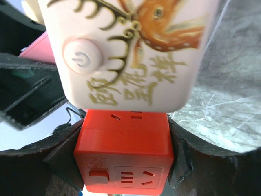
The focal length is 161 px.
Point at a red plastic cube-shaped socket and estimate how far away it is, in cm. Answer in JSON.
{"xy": [124, 164], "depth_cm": 9.5}
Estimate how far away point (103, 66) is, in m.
0.06
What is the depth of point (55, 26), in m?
0.05
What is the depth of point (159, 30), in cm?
5.4
